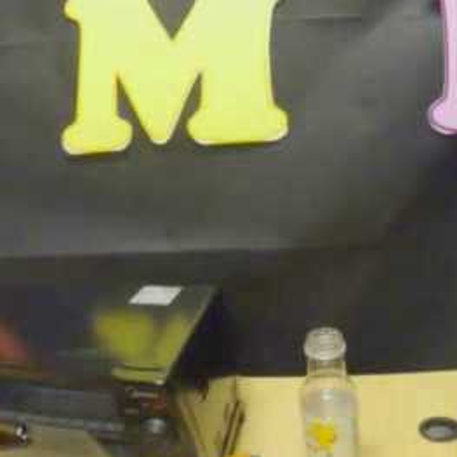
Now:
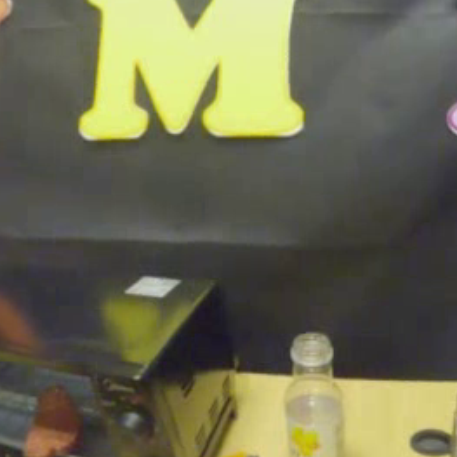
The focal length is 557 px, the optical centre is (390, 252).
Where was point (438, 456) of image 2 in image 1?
[448, 441]
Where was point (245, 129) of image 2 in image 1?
[231, 136]
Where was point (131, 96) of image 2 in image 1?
[113, 108]
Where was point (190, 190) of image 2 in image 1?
[178, 199]
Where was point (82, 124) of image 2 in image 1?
[65, 138]
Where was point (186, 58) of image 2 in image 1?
[168, 68]
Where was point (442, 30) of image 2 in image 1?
[418, 31]
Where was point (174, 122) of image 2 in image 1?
[159, 132]
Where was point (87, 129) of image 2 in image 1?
[70, 143]
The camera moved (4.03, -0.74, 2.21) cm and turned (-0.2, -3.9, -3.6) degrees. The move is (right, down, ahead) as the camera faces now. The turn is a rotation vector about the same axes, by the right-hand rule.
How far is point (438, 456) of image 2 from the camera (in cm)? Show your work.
Match in image 1: (448, 441)
Lens distortion: too large to triangulate
Depth ≈ 57.8 cm
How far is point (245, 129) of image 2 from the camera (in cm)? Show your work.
Match in image 1: (231, 136)
Lens distortion: too large to triangulate
Depth ≈ 78.9 cm
